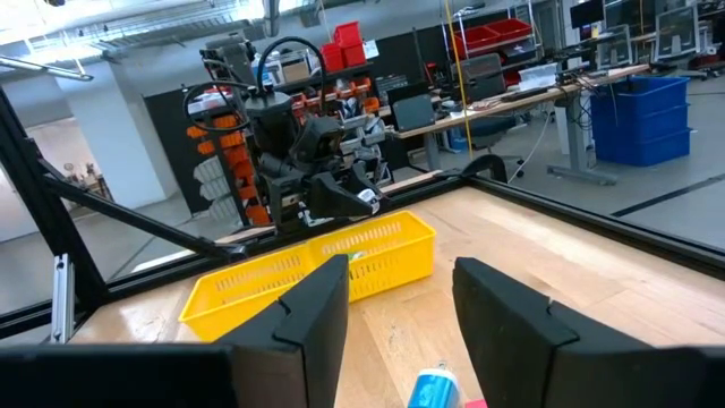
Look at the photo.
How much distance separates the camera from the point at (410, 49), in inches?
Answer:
Roughly 166.2 in from the viewpoint.
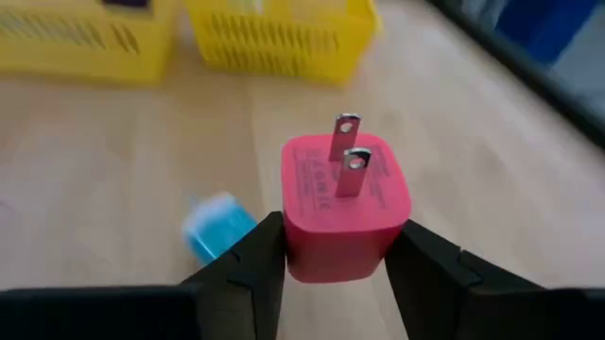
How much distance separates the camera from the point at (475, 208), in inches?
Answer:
Roughly 7.7 in from the viewpoint.
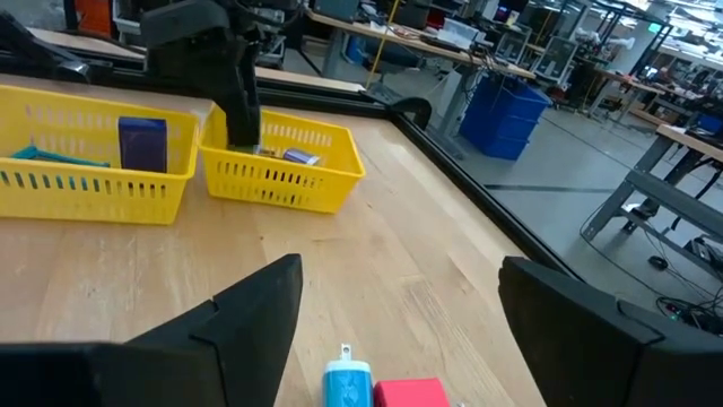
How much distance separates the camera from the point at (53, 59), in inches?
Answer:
Roughly 16.5 in from the viewpoint.
